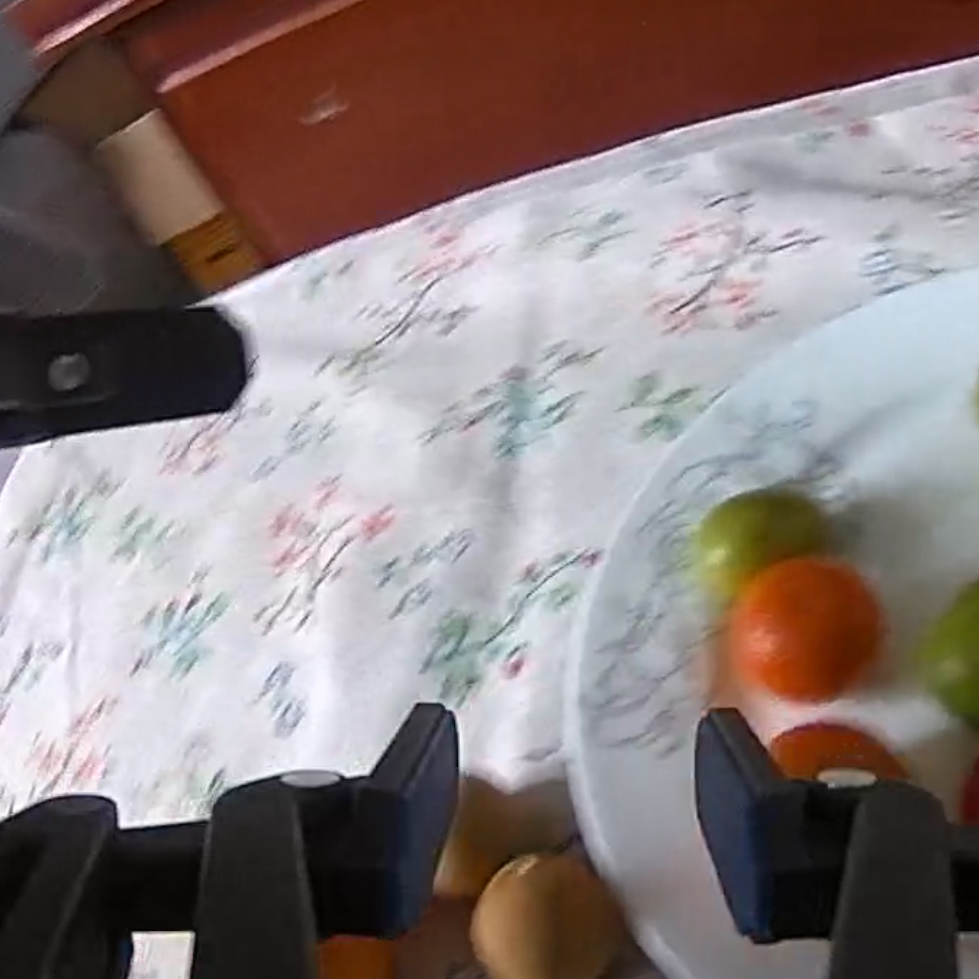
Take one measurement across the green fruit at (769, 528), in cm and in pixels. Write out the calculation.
Real span ≈ 3.0 cm
Edges: (694, 566), (817, 505)
Span in pixels = √((817 − 694)² + (566 − 505)²) = 137 px
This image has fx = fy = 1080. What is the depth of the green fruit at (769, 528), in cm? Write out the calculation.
Depth = focal length × real span ÷ span in pixels = 1080 × 3.0 ÷ 137 = 23.6 cm
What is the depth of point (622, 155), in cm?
37.7
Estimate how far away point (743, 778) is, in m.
0.106
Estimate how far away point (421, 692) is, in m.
0.270
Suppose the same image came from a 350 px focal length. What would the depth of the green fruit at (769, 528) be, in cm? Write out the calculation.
Depth = focal length × real span ÷ span in pixels = 350 × 3.0 ÷ 137 = 7.7 cm
